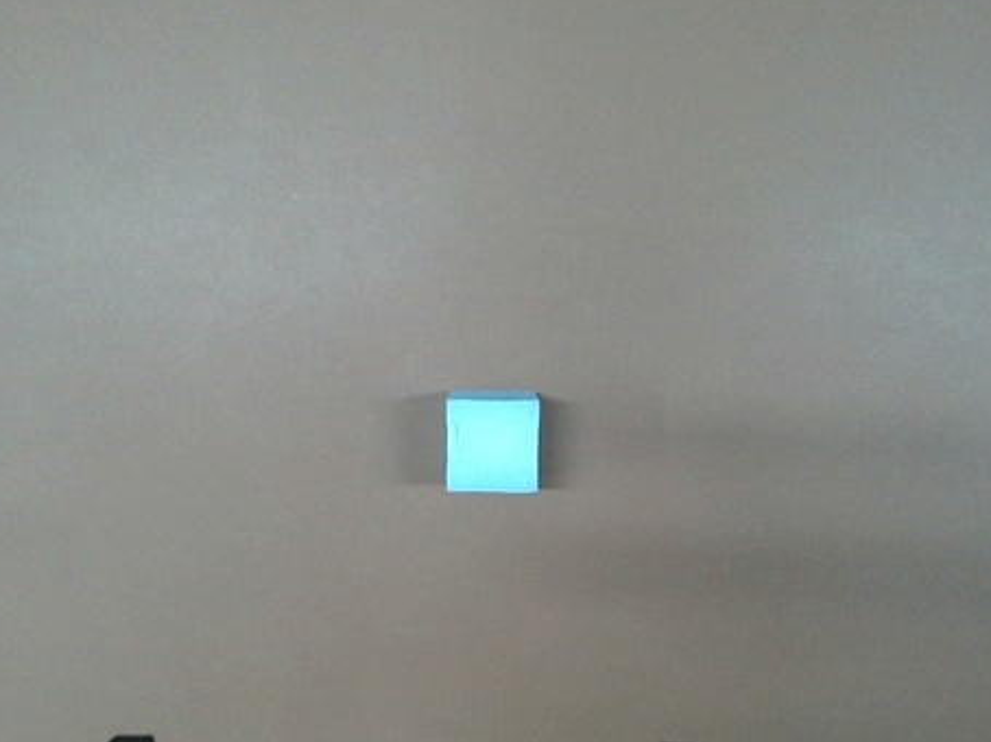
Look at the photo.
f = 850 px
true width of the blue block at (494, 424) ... 6 cm
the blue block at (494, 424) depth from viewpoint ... 55 cm
